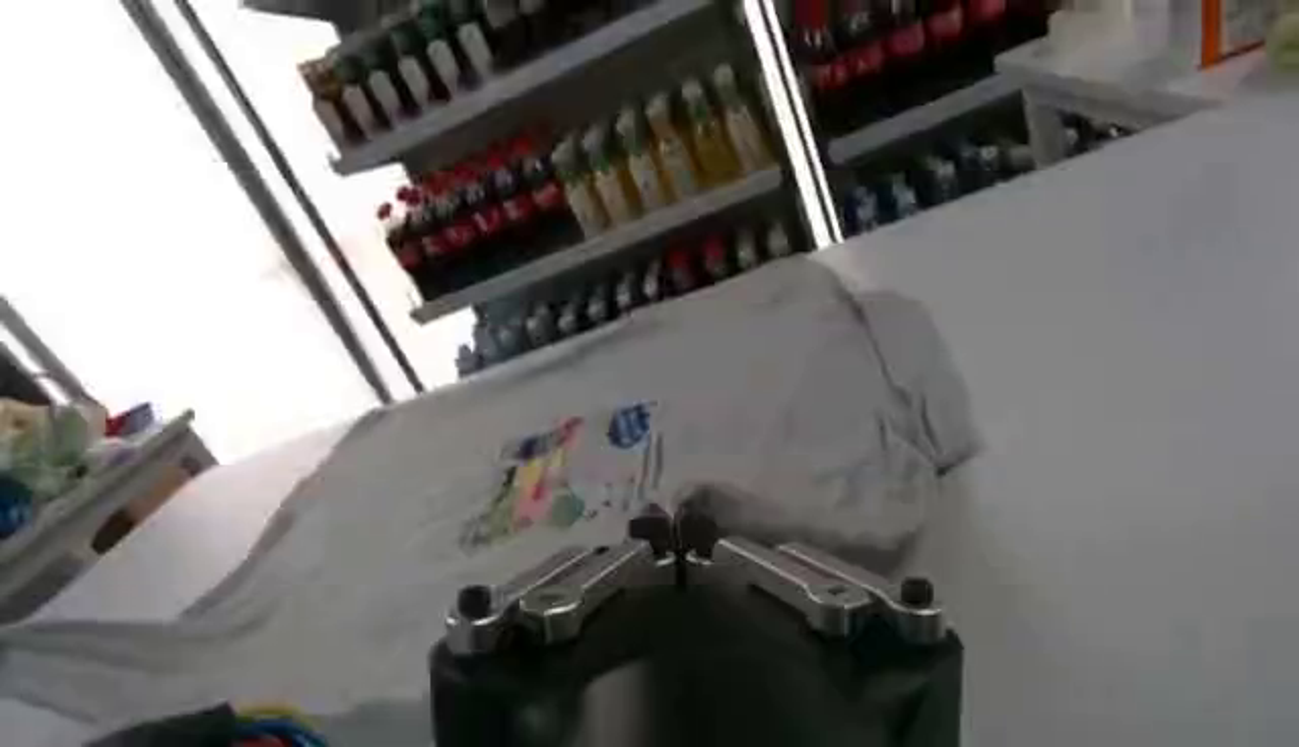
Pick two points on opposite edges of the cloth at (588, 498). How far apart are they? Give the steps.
Real span ≈ 65.0 cm
Endpoints: (65, 713), (944, 353)
Span in pixels = √((944 - 65)² + (713 - 353)²) = 950 px
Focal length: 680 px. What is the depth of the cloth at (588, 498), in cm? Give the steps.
Distance from the camera = focal length · real span / span in pixels = 680 · 65.0 / 950 = 46.5 cm
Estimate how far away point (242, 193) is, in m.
2.12
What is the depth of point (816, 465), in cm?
37.4
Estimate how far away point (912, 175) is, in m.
1.40
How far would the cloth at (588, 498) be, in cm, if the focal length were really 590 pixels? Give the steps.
Distance from the camera = focal length · real span / span in pixels = 590 · 65.0 / 950 = 40.4 cm
